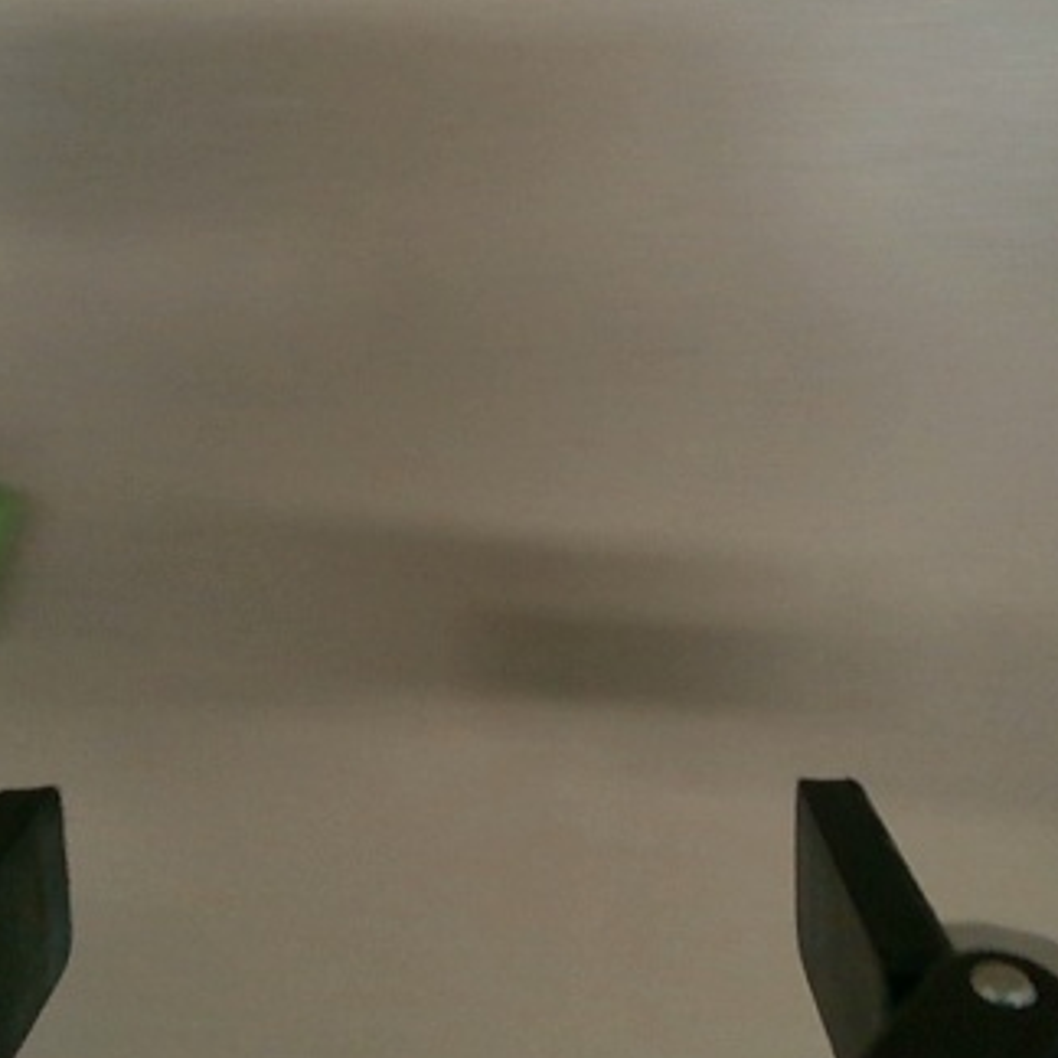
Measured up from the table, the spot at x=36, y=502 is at 0.000 metres.
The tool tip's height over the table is 0.053 metres.
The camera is 0.201 metres above the table.
